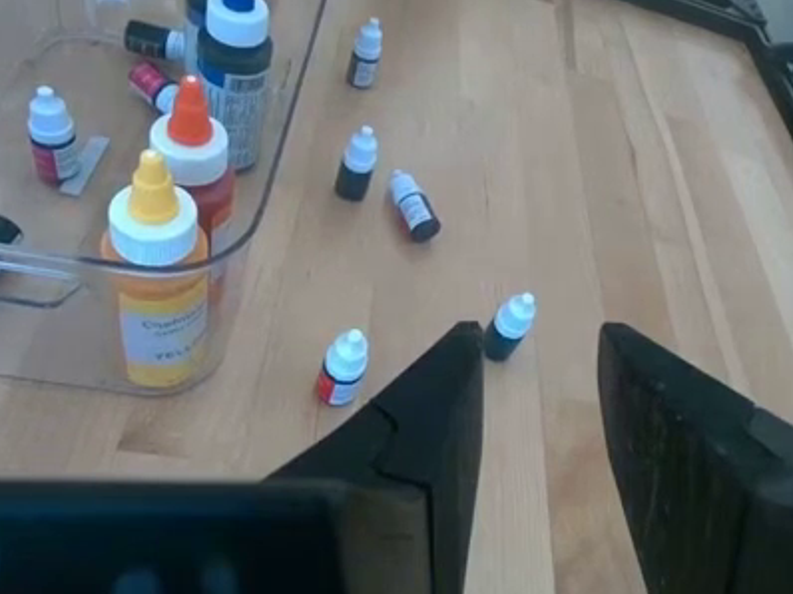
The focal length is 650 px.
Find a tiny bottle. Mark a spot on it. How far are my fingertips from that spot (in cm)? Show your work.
Where the fingertips would meet: pixel (541, 366), depth ≈ 10.9 cm
Tiny bottle: pixel (361, 150), depth ≈ 35.5 cm
Forward = object depth − fingertip depth = 35.5 − 10.9 = 24.6 cm
Right of the fingertips ≈ -7.5 cm
Down from the fingertips ≈ -7.6 cm
Straight-line distance = √(forward² + right² + down²) = √(24.6² + (-7.5)² + (-7.6)²) = 26.8 cm
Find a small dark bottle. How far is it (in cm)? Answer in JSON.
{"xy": [423, 226], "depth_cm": 36.3}
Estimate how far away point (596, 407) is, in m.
0.342
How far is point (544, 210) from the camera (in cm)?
42.7
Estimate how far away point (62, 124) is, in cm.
29.5
